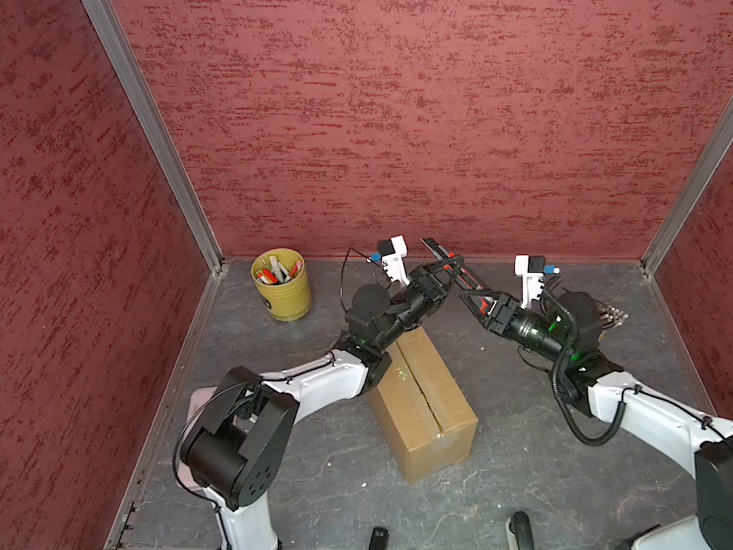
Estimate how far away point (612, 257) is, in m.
1.27
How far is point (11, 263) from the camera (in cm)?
63.5
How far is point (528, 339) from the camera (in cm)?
72.0
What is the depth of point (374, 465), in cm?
88.5
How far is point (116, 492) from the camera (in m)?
0.87
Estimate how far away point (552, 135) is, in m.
0.98
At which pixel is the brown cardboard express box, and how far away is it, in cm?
(435, 426), 76.4 cm
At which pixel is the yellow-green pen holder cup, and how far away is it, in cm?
(280, 274), 105.2 cm
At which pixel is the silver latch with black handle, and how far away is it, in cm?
(520, 527), 76.7 cm
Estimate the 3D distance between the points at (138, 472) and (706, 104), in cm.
138.2
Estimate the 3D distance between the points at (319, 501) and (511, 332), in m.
0.47
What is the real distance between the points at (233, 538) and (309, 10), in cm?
83.5
